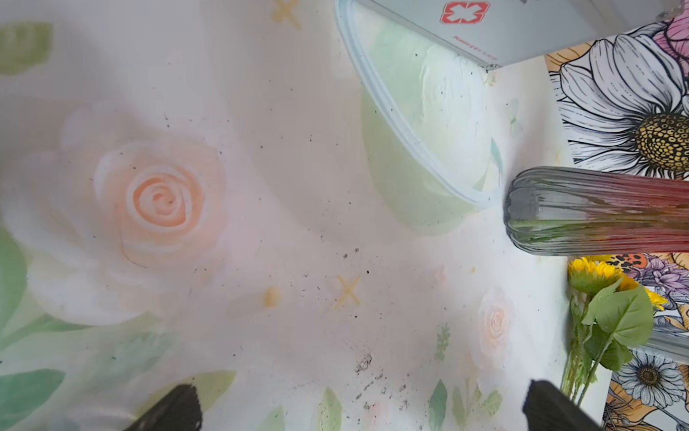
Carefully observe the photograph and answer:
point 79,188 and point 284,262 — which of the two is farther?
point 284,262

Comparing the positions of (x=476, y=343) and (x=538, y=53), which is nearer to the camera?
(x=538, y=53)

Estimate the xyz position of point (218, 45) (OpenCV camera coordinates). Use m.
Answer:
(-0.069, -0.089, 0.194)

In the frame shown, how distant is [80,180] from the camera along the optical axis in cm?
16.1

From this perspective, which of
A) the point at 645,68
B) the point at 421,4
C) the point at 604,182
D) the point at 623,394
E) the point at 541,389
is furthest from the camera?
the point at 623,394

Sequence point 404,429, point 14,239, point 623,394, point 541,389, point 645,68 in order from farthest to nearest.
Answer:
point 623,394 → point 645,68 → point 404,429 → point 14,239 → point 541,389

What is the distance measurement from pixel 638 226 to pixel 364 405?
0.302 meters

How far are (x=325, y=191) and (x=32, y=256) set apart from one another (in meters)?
0.151

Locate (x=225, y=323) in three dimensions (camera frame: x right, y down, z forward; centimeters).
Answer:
(-6.8, 5.8, 20.2)

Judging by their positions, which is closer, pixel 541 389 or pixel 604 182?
pixel 541 389

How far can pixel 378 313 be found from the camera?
277 mm

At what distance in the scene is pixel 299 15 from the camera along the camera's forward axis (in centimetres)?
22.4

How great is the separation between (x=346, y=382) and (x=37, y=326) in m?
0.184

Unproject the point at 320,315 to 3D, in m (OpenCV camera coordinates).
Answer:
(-0.016, 0.066, 0.242)

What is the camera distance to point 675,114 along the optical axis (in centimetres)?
41.8

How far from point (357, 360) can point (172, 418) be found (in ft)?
0.644

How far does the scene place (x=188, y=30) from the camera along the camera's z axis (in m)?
0.185

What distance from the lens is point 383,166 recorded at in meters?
0.275

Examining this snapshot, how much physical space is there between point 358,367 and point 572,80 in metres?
0.474

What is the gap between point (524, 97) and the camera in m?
0.423

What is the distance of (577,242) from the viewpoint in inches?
13.93

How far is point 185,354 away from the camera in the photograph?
0.190 metres

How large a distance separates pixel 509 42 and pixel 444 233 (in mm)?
175
